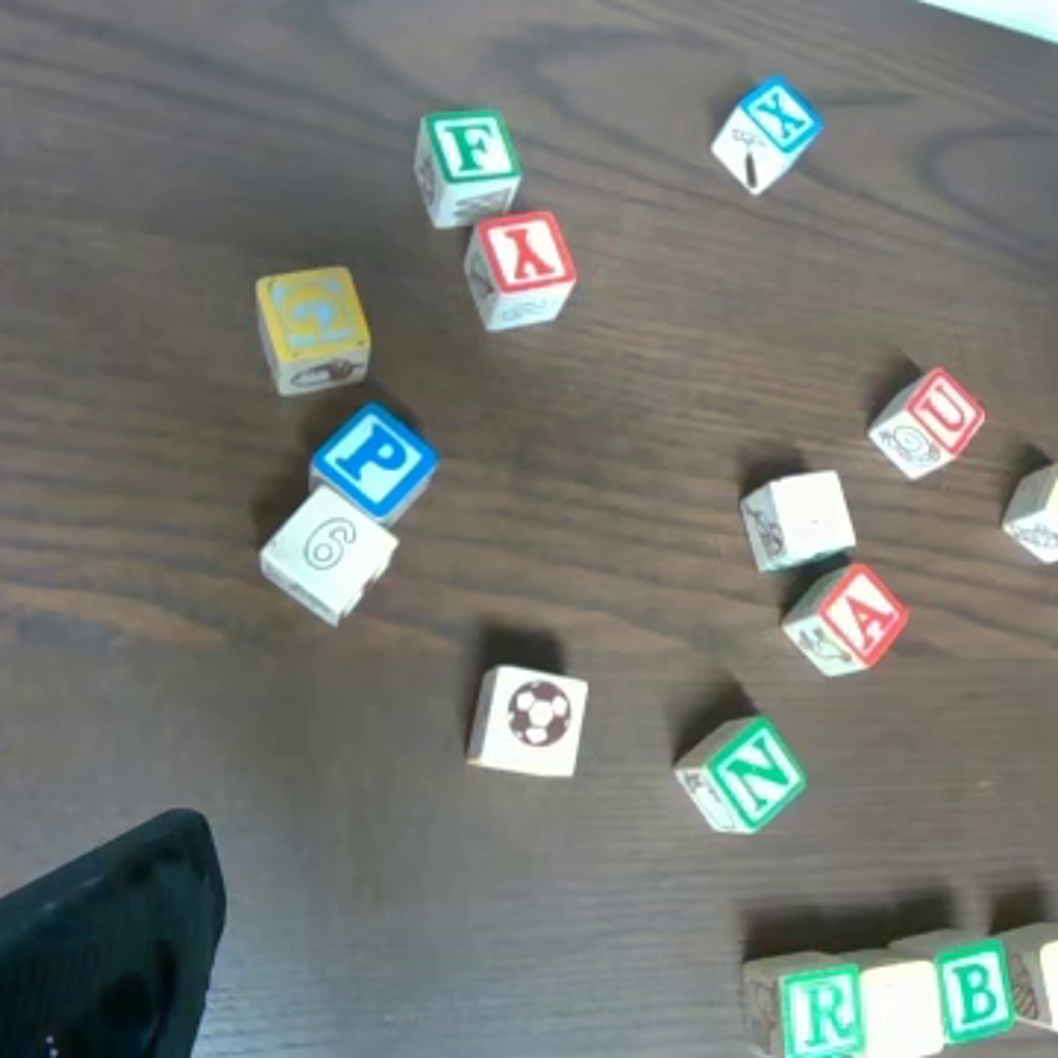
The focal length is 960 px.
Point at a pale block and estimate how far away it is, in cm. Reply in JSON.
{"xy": [527, 724], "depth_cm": 30.2}
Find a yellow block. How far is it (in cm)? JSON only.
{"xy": [310, 312], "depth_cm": 31.1}
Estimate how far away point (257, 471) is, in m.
0.32
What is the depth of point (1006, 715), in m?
0.41
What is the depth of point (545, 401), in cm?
36.7
